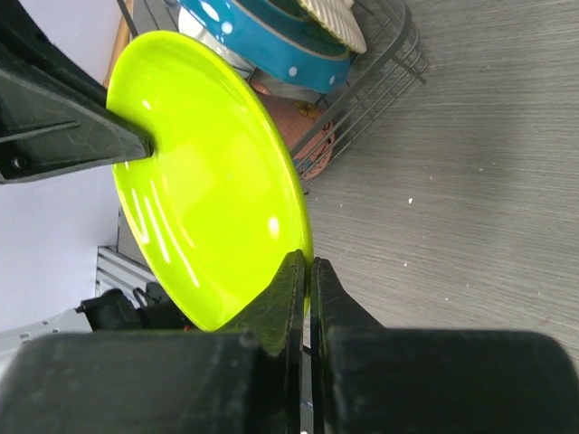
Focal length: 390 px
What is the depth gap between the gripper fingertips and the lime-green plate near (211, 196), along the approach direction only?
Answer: 5.5cm
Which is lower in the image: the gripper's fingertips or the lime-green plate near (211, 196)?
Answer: The gripper's fingertips
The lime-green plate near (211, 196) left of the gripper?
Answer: Yes
